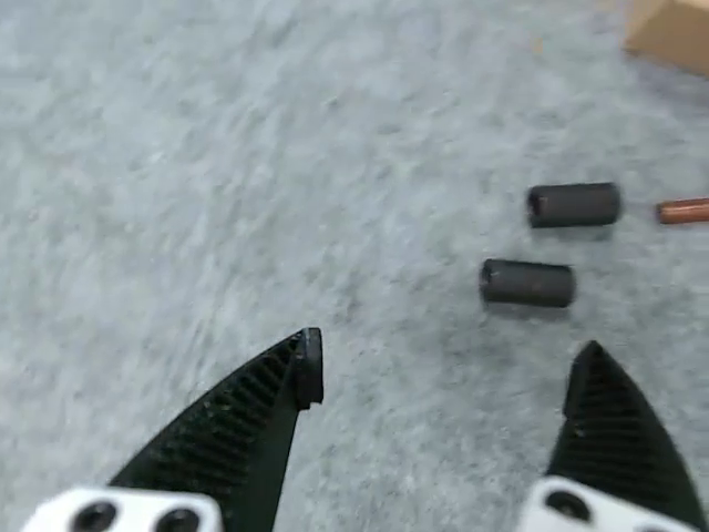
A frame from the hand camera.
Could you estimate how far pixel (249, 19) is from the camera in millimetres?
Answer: 222 millimetres
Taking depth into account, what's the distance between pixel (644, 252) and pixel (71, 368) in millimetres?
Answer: 242 millimetres
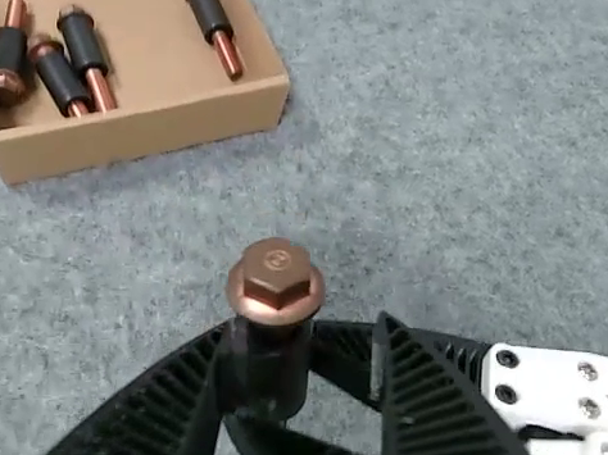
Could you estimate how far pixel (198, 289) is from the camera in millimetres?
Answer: 304 millimetres
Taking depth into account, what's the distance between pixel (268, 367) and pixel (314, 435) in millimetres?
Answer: 162 millimetres
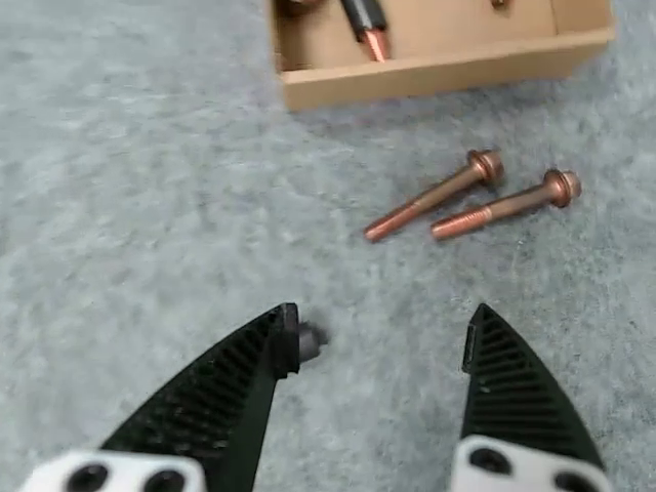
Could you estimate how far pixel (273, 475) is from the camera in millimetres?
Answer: 231 millimetres
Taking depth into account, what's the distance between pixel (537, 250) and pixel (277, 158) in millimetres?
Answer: 141 millimetres
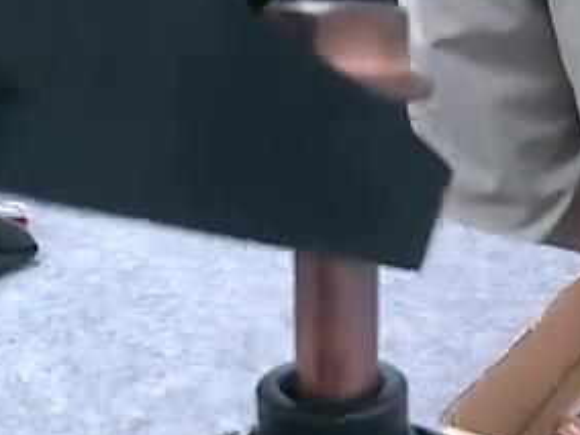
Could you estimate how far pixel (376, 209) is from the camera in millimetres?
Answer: 108 millimetres
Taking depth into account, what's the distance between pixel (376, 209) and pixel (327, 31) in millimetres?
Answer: 21 millimetres
